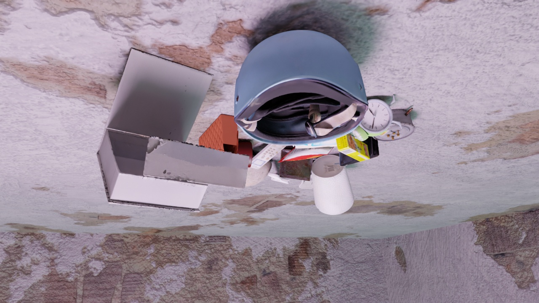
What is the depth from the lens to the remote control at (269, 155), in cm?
112.2
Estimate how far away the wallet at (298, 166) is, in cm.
118.2
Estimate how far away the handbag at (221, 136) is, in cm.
98.9
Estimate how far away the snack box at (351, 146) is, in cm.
94.9
